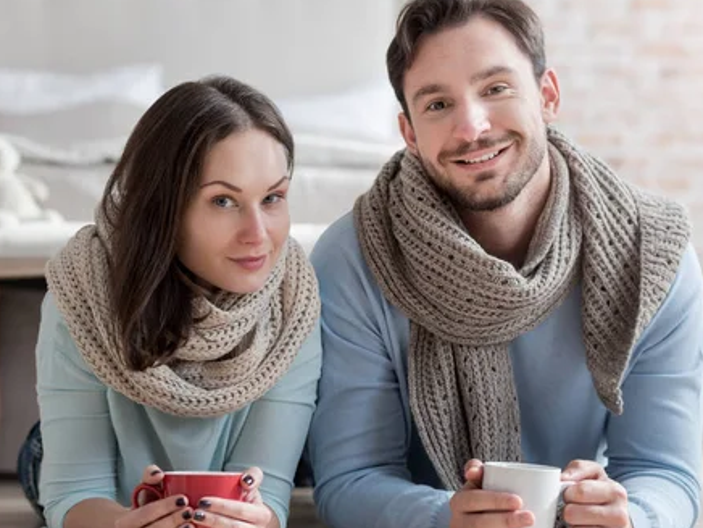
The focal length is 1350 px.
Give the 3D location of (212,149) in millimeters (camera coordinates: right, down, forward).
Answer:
(-180, -148, 1750)

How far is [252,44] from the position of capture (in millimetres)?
4619

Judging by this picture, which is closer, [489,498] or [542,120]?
[489,498]

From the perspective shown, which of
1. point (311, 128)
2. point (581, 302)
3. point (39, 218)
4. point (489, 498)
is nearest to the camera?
point (489, 498)

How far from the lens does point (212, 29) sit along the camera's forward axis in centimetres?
462

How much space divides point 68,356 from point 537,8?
3149 mm

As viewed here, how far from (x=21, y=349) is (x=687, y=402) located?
1.59m

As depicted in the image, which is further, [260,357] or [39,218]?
[39,218]

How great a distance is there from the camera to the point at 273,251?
1.78 m

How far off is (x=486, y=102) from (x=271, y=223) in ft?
1.16

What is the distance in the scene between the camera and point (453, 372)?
1.93 metres

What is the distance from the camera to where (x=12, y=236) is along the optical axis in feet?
8.90

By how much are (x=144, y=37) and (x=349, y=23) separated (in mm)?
701

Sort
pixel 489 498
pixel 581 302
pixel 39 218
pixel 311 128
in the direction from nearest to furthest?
pixel 489 498
pixel 581 302
pixel 39 218
pixel 311 128

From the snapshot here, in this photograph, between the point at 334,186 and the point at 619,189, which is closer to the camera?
the point at 619,189

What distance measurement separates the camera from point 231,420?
1.86 m

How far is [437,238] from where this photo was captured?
1.87 meters

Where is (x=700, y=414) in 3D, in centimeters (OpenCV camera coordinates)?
(49, 21, 192)

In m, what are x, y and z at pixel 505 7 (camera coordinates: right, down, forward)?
(0.22, -0.37, 1.93)

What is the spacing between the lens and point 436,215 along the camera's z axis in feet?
6.20

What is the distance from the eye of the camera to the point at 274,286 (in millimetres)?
1834

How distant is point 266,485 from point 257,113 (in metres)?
0.49

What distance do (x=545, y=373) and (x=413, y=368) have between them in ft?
0.64
